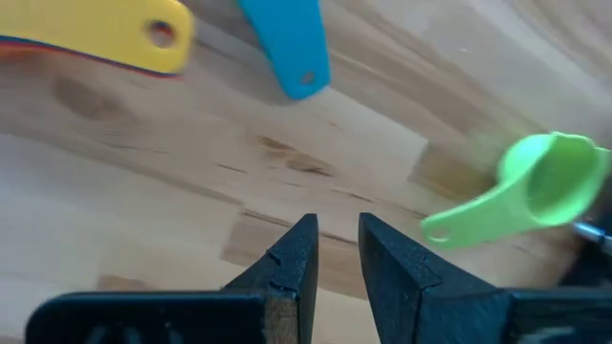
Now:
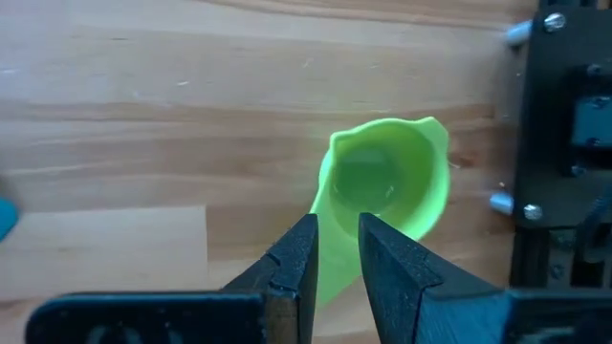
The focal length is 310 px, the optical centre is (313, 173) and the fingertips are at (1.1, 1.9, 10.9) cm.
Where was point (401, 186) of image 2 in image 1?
[552, 181]
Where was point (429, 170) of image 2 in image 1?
[580, 183]
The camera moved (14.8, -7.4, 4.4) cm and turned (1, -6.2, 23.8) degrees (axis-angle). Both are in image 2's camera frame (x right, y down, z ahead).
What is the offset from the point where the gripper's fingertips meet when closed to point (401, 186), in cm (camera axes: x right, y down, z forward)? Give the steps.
Same point in image 1: (552, 181)
Lens distortion: small
Without the rotation = (552, 181) rotated by (-1, 6.2, -23.8) degrees = (591, 74)
Parallax in x = 591 - 401 = 190 px
Pixels from centre = 591 - 313 = 278 px
Depth = (focal length * move right - pixels from centre * move ahead) / parallax = (310 * 14.8 - 278 * 4.4) / 190 = (4588 - 1223.2) / 190 = 3364.8 / 190 = 17.7 cm
Right of the camera = (x - centre x) * depth / focal length = (401 - 313) * 17.7 / 310 = 5.0 cm
Down from the camera = (y - centre y) * depth / focal length = (186 - 173) * 17.7 / 310 = 0.7 cm
Offset = (right, down, depth) - fingertips = (5.0, 0.7, 17.7) - (1.1, 1.9, 10.9) = (3.9, -1.2, 6.8) cm
Between the fingers? no
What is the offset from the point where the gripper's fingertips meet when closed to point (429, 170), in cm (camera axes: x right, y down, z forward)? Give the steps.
Same point in image 1: (580, 183)
Lens distortion: small
Without the rotation = (580, 183) rotated by (-1, 6.2, -23.8) degrees = (623, 62)
Parallax in x = 623 - 429 = 194 px
Pixels from centre = 623 - 313 = 310 px
Depth = (focal length * move right - pixels from centre * move ahead) / parallax = (310 * 14.8 - 310 * 4.4) / 194 = (4588 - 1364) / 194 = 3224 / 194 = 16.6 cm
Right of the camera = (x - centre x) * depth / focal length = (429 - 313) * 16.6 / 310 = 6.2 cm
Down from the camera = (y - centre y) * depth / focal length = (170 - 173) * 16.6 / 310 = -0.2 cm
Offset = (right, down, depth) - fingertips = (6.2, -0.2, 16.6) - (1.1, 1.9, 10.9) = (5.1, -2.1, 5.7) cm
Between the fingers? no
